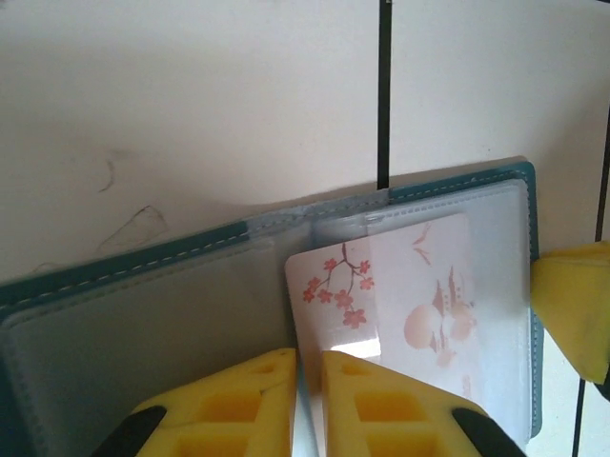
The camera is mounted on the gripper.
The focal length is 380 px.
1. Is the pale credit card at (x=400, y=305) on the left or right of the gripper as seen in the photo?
The pale credit card at (x=400, y=305) is positioned to the gripper's right.
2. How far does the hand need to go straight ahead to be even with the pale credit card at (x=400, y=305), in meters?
The approach-axis offset between the TCP and the pale credit card at (x=400, y=305) is 0.022 m.
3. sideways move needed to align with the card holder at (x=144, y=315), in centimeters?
Centering the tool tip on the card holder at (x=144, y=315) calls for a sideways translation of 3.8 cm left.
